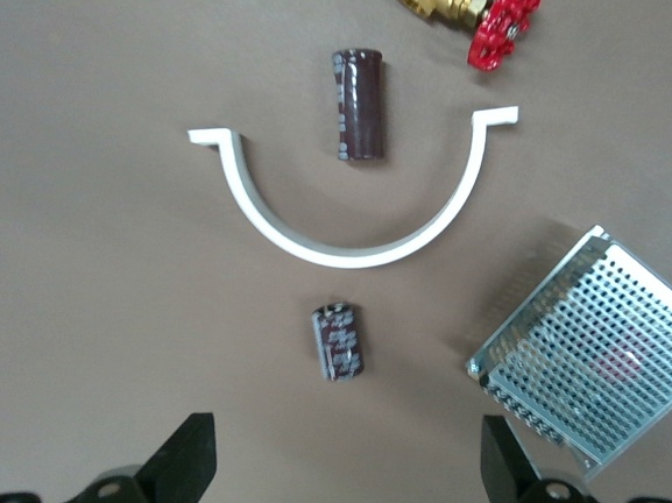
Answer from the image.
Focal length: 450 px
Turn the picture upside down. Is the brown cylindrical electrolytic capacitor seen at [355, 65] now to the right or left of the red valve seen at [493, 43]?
right

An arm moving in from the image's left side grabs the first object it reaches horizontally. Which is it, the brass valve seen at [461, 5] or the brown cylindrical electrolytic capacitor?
the brown cylindrical electrolytic capacitor

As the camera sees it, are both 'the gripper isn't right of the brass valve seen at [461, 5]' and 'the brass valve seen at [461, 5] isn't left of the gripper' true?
yes

